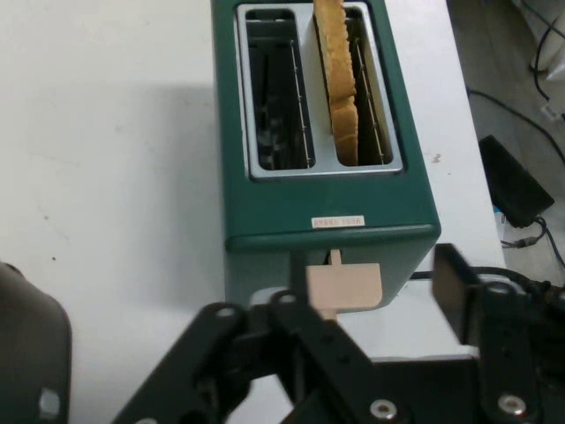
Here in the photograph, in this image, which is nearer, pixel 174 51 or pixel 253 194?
pixel 253 194

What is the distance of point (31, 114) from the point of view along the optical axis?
0.509m

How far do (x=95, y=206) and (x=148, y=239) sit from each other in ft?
0.190

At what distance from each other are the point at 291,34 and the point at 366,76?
62 millimetres

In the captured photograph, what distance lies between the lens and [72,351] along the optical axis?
16.02 inches

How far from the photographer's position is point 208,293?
0.436 metres

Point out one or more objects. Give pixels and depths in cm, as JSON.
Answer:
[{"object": "green toaster", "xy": [321, 191], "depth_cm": 30.2}, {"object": "beige lever", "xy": [345, 289], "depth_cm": 29.3}]

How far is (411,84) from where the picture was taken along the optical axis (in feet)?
1.831

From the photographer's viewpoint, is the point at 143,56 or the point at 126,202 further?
the point at 143,56

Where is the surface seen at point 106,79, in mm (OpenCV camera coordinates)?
(-175, -131, 534)

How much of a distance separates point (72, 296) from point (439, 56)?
0.436m

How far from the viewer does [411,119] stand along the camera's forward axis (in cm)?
34.3

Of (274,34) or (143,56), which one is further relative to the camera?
(143,56)

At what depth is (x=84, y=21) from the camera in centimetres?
57.0

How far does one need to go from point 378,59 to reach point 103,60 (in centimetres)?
31.2

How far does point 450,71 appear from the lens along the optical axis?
57.1 centimetres

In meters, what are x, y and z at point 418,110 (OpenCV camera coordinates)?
(0.136, -0.102, 0.542)

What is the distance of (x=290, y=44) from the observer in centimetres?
38.0
